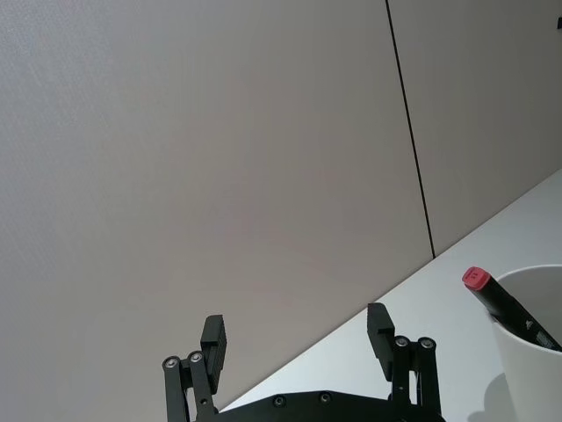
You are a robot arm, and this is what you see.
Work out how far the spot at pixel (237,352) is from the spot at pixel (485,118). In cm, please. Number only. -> 50
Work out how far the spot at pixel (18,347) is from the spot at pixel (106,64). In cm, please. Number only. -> 23
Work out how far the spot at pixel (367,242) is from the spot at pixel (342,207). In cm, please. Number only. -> 6
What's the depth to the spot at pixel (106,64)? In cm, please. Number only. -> 27
